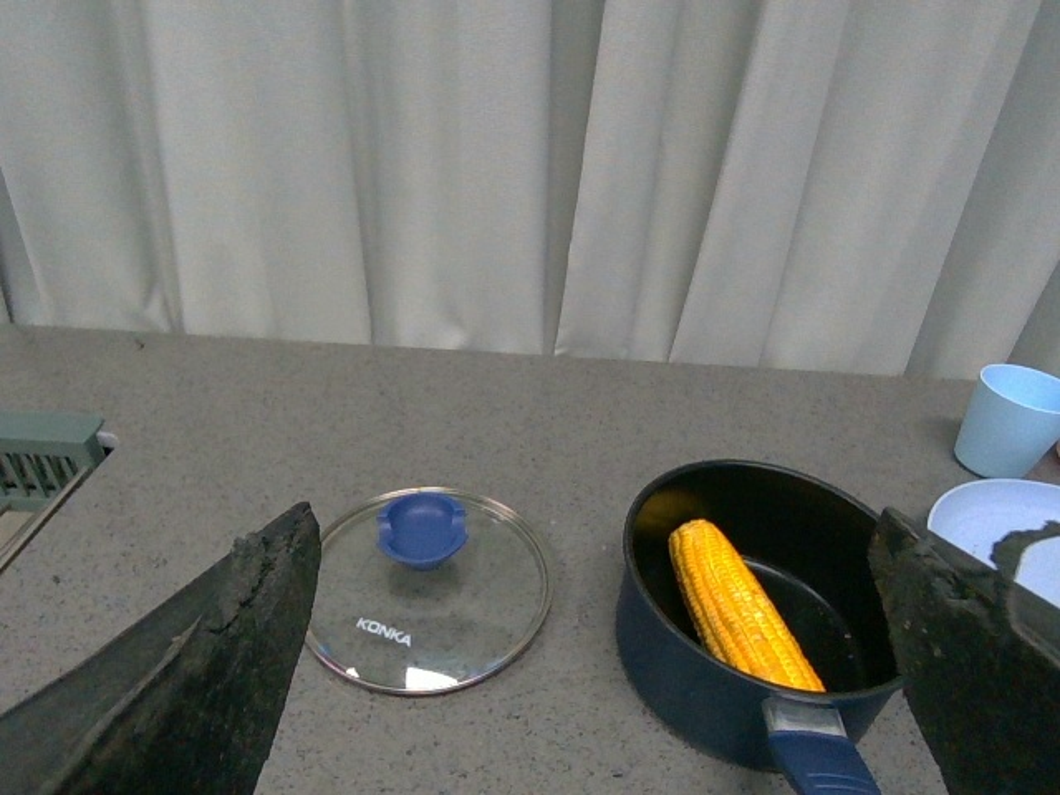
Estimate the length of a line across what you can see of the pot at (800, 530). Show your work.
Physical span ≈ 17.6 cm
Edge pixels: (747, 765), (775, 468)
Apparent span = √((775 − 747)² + (765 − 468)²) = 298 px
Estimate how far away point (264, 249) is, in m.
0.656
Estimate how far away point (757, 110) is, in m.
0.557
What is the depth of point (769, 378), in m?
0.706
